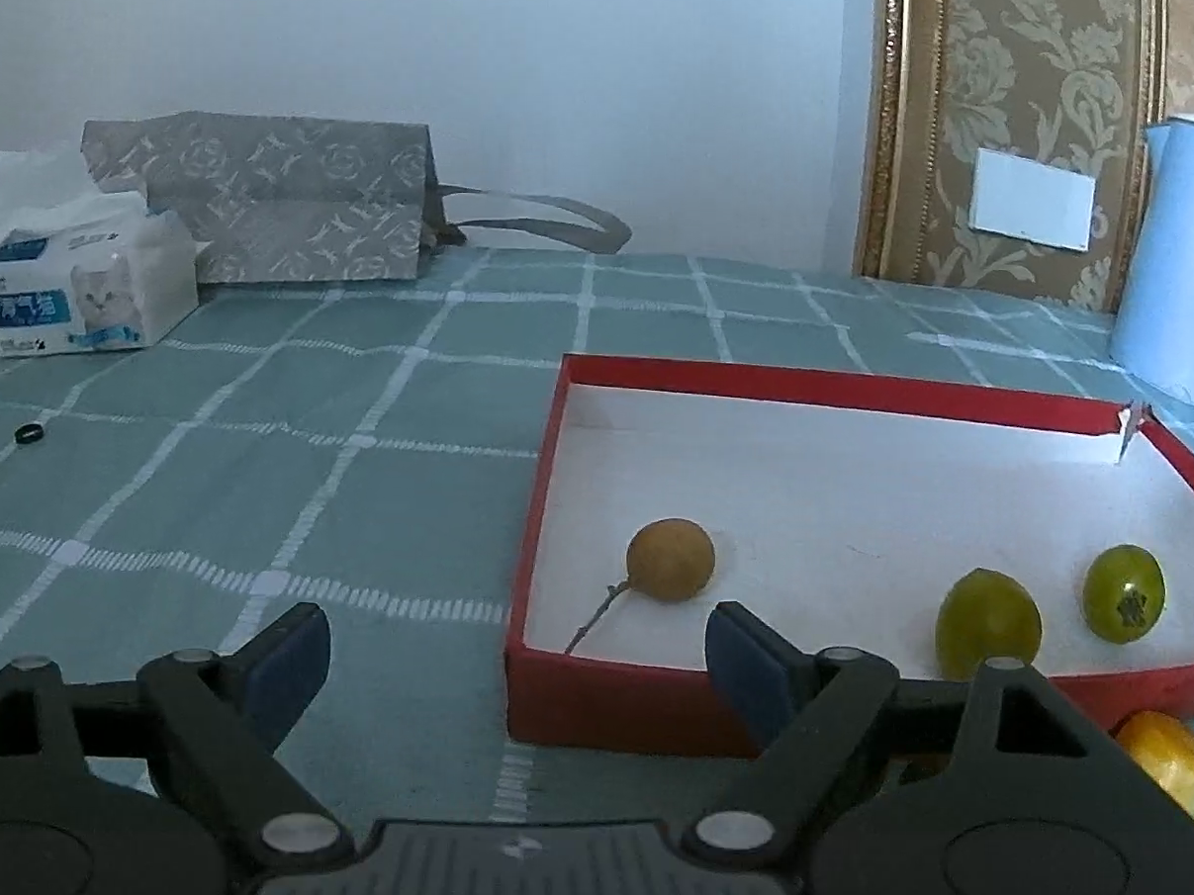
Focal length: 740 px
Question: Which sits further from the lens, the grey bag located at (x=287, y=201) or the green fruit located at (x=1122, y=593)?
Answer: The grey bag.

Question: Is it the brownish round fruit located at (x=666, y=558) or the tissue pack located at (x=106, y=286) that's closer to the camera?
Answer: The brownish round fruit.

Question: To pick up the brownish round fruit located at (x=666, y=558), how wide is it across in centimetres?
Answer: 2.7 cm.

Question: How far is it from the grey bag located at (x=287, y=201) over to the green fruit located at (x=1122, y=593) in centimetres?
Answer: 54.6 cm.

